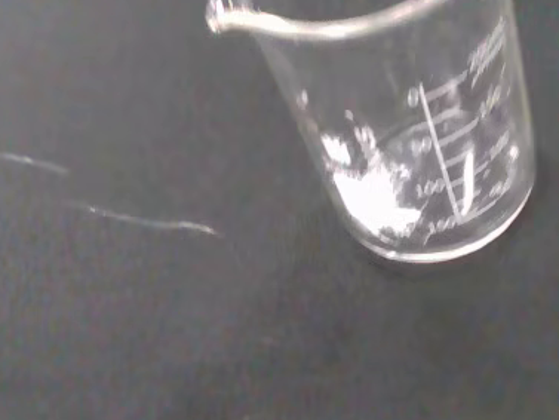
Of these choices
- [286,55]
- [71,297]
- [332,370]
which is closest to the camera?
[286,55]

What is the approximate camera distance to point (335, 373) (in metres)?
0.270

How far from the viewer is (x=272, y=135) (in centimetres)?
33.6

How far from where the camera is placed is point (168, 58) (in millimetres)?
383

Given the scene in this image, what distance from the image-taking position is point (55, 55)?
1.350 ft

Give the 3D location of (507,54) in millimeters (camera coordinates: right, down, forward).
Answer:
(59, -40, 235)

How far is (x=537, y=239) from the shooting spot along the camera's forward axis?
0.273 m

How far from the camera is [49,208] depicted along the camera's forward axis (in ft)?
1.159

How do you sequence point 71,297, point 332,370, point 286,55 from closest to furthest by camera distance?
point 286,55, point 332,370, point 71,297

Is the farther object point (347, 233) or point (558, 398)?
point (347, 233)

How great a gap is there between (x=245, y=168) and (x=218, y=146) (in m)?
0.018

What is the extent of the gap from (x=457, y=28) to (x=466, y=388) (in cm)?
10.2

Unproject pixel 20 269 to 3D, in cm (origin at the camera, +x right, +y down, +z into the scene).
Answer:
(-9.7, 2.2, 33.9)

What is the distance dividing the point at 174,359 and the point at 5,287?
0.083 metres

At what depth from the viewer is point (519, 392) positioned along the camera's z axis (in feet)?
0.815

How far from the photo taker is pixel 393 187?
0.831 feet

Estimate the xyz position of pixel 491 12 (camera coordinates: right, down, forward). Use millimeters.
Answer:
(51, -47, 217)

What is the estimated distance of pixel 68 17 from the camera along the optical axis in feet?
1.399

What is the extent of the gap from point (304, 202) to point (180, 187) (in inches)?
2.04

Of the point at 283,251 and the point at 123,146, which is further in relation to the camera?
the point at 123,146

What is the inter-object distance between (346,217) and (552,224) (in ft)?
0.204

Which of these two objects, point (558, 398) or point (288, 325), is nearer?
point (558, 398)

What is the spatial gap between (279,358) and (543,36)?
14.7 centimetres
